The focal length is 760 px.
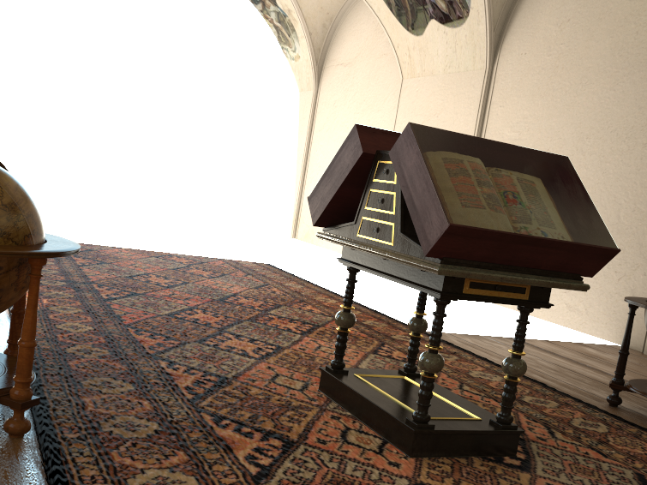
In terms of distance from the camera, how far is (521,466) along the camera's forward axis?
181 inches

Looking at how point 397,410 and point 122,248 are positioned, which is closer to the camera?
point 397,410

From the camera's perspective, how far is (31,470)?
3.52 m

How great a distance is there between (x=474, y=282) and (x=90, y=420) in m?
2.33

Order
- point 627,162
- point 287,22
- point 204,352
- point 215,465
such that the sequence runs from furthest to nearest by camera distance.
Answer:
point 287,22, point 627,162, point 204,352, point 215,465

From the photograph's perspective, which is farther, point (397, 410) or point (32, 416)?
point (397, 410)

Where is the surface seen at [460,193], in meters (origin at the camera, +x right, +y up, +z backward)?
(0.76, 0.27, -4.24)

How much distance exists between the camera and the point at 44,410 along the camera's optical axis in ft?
14.0

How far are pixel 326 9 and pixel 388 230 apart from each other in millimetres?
16466

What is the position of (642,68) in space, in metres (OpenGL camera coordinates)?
(4.58, 2.49, -10.97)

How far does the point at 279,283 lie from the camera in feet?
37.1

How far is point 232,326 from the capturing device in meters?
7.55

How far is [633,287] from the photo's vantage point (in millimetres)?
10618

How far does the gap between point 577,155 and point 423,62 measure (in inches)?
202

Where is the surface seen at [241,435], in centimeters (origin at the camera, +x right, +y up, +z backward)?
(-48, -112, -436)

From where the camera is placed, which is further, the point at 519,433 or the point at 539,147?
the point at 539,147

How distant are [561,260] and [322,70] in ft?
57.1

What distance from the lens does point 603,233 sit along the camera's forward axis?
4595mm

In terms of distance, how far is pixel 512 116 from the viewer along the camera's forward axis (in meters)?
13.5

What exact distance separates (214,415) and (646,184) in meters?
8.14

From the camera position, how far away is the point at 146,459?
12.4ft

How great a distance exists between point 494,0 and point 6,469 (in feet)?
40.4

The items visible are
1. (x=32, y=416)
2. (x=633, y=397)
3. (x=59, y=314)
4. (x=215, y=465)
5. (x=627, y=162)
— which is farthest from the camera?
(x=627, y=162)
